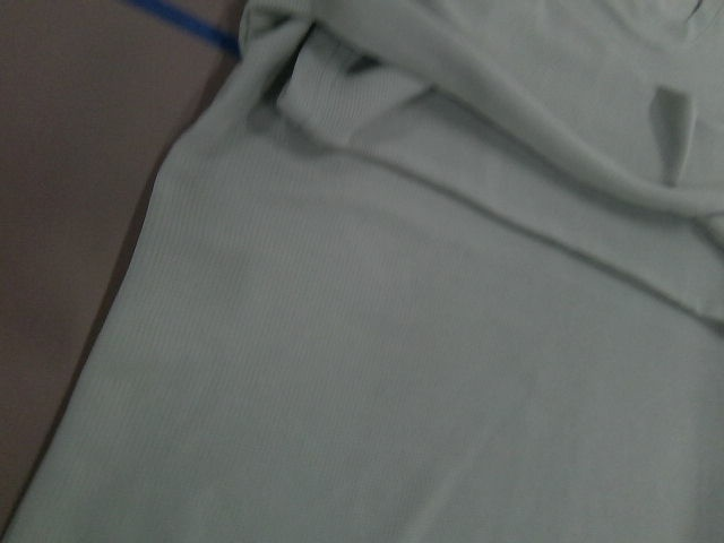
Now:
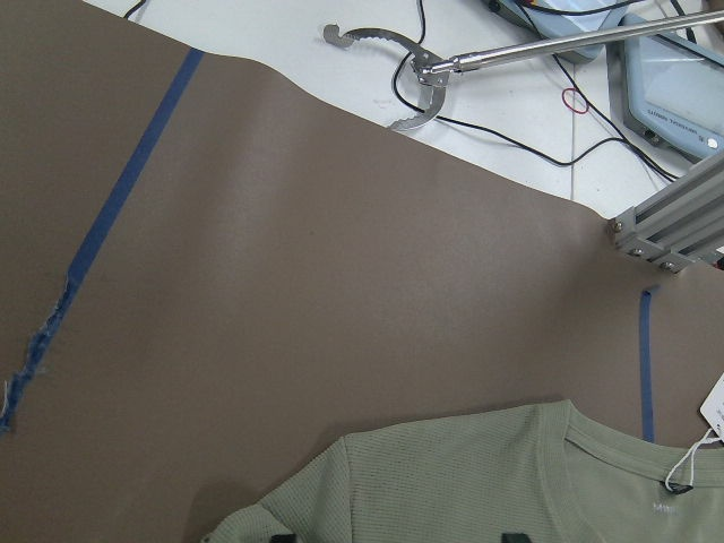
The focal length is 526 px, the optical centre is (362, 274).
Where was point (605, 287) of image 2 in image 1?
out of view
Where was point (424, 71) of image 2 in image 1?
out of view
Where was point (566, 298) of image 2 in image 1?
out of view
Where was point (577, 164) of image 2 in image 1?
out of view
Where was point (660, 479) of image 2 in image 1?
out of view
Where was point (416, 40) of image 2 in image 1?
out of view
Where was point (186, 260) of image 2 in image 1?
out of view
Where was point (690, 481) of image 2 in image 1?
out of view
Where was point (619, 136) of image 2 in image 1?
out of view
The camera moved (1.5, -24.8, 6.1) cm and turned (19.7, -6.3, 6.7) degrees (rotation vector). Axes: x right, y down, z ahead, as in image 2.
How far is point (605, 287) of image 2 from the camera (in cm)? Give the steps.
In image 1: out of view, so can't triangulate
Depth by eye ≈ 42.6 cm
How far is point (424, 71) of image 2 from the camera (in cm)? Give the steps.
In image 1: out of view, so can't triangulate
Depth by eye ≈ 59.1 cm
